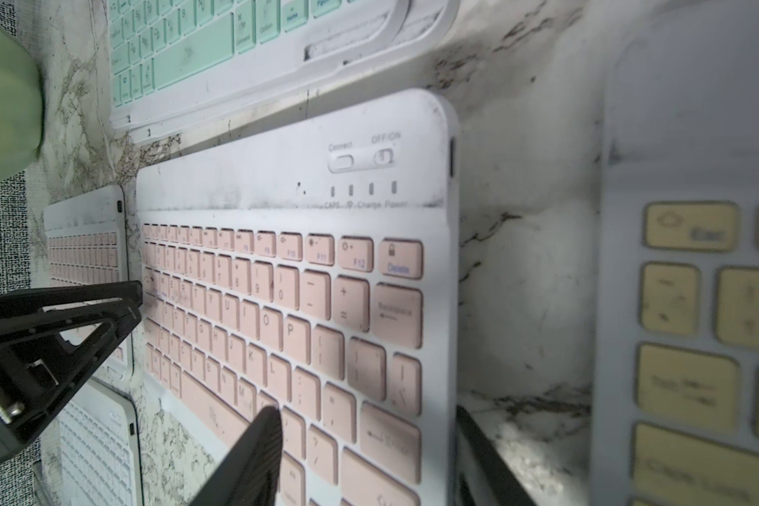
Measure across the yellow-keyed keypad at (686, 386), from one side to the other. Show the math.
Actual span ≈ 1.5 cm
Opposite edges: (680, 422), (693, 352)
Apparent span = √((693 - 680)² + (422 - 352)²) = 71 px
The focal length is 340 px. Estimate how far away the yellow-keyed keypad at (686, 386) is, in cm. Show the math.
Distance from the camera = focal length × actual span / apparent span = 340 × 1.5 / 71 = 7.2 cm
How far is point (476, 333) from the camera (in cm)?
10.4
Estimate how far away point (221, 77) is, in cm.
16.3
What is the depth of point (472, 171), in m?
0.103
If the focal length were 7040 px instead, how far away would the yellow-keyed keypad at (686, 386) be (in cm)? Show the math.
Distance from the camera = focal length × actual span / apparent span = 7040 × 1.5 / 71 = 148.7 cm
